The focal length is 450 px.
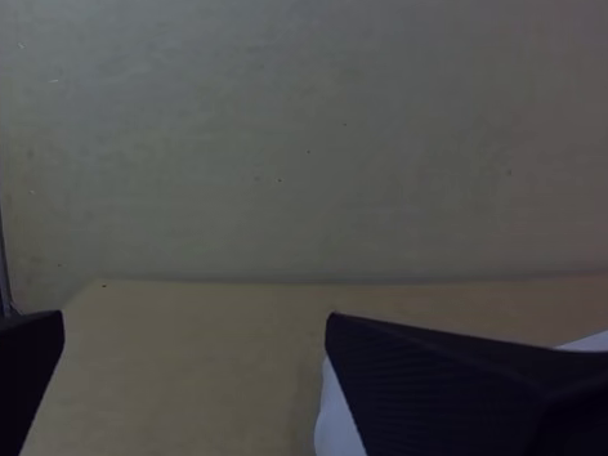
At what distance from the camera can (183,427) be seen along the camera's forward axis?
0.945 ft

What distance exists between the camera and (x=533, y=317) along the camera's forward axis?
456 millimetres

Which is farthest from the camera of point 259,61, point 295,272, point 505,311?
point 295,272

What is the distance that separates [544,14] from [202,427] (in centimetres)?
68.0

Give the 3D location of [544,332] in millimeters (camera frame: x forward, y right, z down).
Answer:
(419, 264, 111)

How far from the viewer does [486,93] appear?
0.564 metres

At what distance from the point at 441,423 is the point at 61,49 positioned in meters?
0.616

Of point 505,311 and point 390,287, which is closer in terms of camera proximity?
point 505,311

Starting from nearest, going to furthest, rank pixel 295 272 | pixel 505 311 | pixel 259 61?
pixel 505 311, pixel 259 61, pixel 295 272

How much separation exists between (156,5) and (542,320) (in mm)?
605

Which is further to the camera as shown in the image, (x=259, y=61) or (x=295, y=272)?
(x=295, y=272)

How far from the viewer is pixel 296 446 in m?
0.282

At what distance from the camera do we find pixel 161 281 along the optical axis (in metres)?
0.590

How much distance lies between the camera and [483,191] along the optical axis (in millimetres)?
594

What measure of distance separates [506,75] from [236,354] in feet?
1.671

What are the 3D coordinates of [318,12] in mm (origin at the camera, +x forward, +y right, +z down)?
(524, 30, -272)

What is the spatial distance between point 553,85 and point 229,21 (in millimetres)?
477

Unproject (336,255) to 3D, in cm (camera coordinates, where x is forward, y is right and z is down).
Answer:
(60.1, 4.5, 3.7)

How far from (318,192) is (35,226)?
403 mm

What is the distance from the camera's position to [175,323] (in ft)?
1.448

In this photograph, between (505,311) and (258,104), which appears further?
(258,104)

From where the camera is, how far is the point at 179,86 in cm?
53.0

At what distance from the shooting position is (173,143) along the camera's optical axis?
54.7cm
